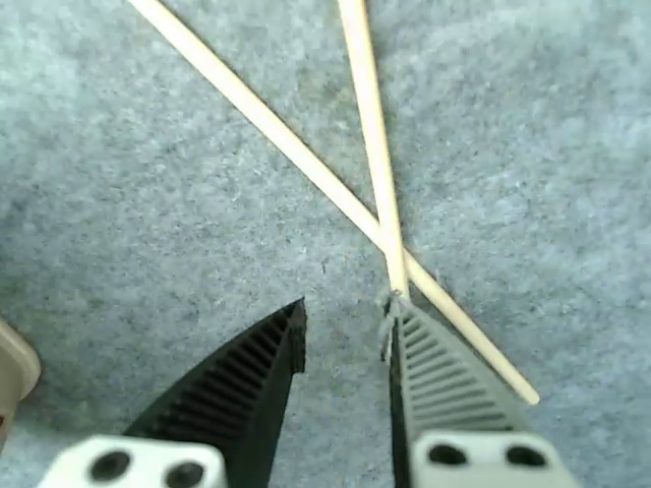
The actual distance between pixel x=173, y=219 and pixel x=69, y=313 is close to 6.2 cm.
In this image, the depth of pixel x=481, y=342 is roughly 16.9 cm.
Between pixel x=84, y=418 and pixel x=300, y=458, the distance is 9.9 cm.
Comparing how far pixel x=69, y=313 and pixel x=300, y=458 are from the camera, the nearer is pixel x=69, y=313.
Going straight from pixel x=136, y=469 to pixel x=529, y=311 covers 13.5 cm.
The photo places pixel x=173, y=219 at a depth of 14.3 cm.
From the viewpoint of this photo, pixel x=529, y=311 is 16.1 cm away.
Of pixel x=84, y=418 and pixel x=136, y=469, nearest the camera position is pixel x=136, y=469.
